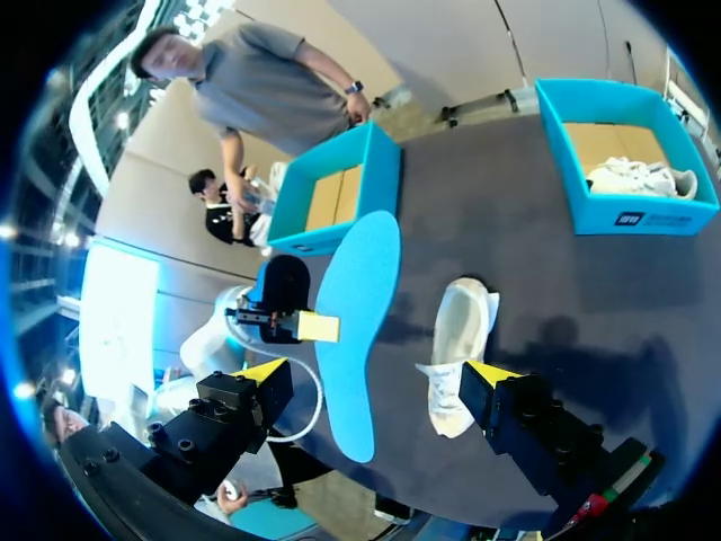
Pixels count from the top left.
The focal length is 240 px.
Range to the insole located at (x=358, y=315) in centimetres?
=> 19.5 cm.
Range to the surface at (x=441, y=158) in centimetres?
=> 53.2 cm.
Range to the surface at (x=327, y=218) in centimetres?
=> 72.8 cm.
